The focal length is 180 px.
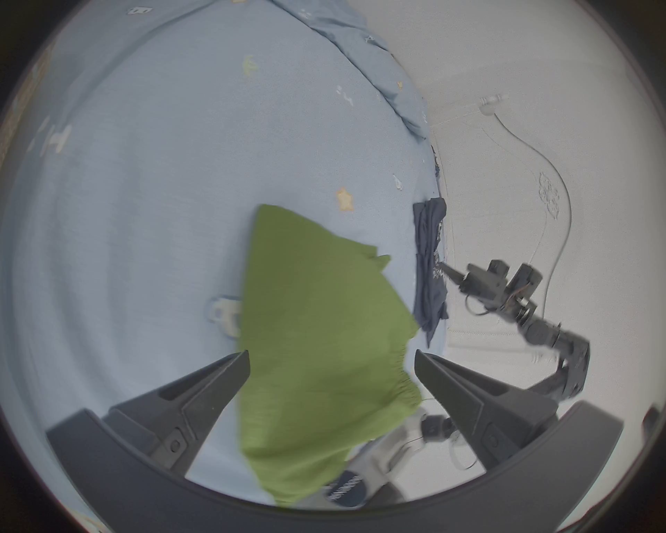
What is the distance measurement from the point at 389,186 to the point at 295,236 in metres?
0.294

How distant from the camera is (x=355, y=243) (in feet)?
0.832

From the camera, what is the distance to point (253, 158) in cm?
14.9

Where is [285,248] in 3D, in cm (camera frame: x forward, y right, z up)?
(15.7, -4.2, 1.6)

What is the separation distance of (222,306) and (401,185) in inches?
18.13

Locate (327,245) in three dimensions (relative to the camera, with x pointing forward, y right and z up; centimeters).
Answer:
(18.5, -0.5, 2.2)

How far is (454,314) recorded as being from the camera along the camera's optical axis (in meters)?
0.718

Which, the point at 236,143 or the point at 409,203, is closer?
the point at 236,143

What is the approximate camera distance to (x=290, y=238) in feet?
0.525

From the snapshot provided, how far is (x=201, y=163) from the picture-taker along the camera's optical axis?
0.115 m

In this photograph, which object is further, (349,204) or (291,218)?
(349,204)

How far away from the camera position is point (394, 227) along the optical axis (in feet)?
1.200

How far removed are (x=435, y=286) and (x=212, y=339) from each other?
580 mm

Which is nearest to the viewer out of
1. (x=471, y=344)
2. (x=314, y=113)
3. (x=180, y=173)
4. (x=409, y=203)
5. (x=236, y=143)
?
(x=180, y=173)

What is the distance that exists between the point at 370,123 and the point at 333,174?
234mm

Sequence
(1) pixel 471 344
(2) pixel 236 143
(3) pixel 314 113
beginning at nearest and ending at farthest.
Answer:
(2) pixel 236 143 < (3) pixel 314 113 < (1) pixel 471 344

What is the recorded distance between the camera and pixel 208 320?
0.118m

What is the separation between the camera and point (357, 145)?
0.934 ft

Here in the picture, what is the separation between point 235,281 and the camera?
136 millimetres

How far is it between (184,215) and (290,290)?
0.106 meters

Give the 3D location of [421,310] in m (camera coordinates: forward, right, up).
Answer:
(0.447, 0.240, -0.118)

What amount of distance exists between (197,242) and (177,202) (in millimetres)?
35

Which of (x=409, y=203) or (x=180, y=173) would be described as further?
(x=409, y=203)
